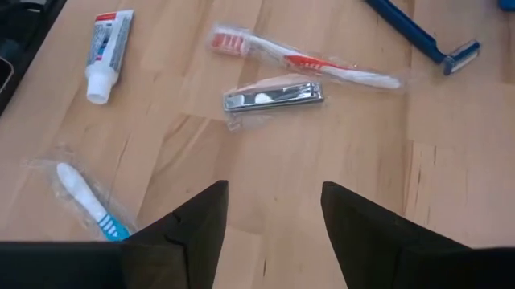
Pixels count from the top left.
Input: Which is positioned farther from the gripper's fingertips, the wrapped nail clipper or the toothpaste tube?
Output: toothpaste tube
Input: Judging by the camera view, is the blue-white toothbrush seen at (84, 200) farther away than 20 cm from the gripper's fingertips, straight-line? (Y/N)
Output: N.
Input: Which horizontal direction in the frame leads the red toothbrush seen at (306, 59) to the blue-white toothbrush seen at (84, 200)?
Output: left
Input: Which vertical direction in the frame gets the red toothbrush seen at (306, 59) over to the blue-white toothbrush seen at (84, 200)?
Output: down
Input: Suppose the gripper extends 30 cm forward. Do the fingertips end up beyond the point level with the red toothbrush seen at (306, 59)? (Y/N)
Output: Y.
